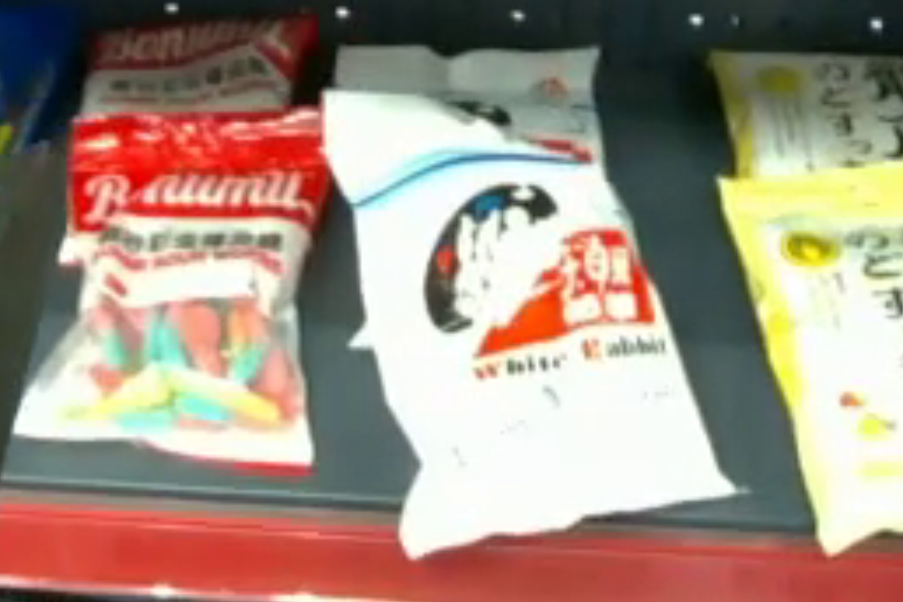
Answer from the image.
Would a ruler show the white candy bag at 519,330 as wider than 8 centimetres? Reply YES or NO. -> YES
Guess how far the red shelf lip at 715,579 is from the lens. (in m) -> 0.383 metres
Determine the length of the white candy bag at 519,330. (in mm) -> 147 millimetres
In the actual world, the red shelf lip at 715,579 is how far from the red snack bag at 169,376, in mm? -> 200 millimetres
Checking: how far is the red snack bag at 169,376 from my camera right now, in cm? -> 40.9 centimetres
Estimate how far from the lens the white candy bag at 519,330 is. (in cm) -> 39.9 centimetres
